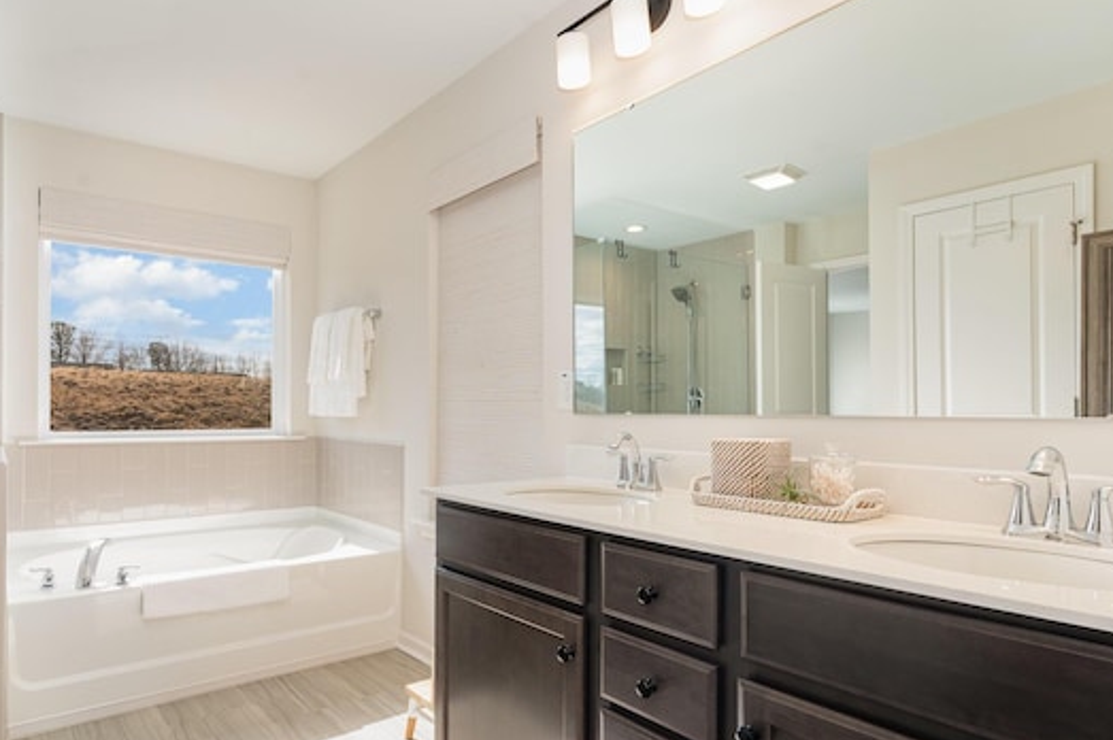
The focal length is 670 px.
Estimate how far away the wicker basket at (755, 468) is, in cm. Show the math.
Endpoints: (710, 468), (791, 468)
Actual span ≈ 18.8 cm
Apparent span = 791 − 710 = 81 px
Distance = focal length × actual span / apparent span = 670 × 18.8 / 81 = 155.5 cm
